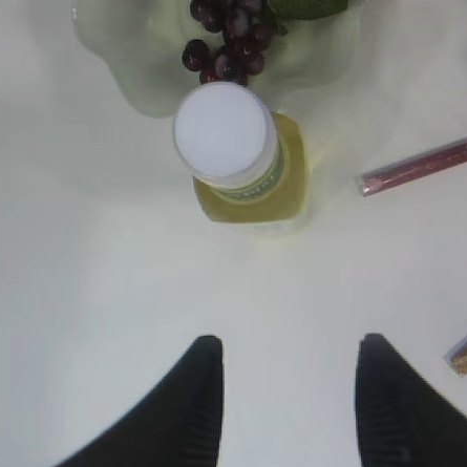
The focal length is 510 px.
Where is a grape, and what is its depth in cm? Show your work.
Location: (196, 51)
Edge pixels: (184, 49), (206, 60)
Apparent size = √((206 − 184)² + (60 − 49)²) = 25 px
True size ≈ 1.9 cm
Depth = focal length × true size ÷ apparent size = 510 × 1.9 ÷ 25 = 38.8 cm
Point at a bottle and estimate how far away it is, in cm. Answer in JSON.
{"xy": [242, 151], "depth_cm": 19.9}
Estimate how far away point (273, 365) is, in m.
0.393
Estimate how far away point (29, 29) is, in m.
0.427
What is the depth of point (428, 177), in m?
0.393
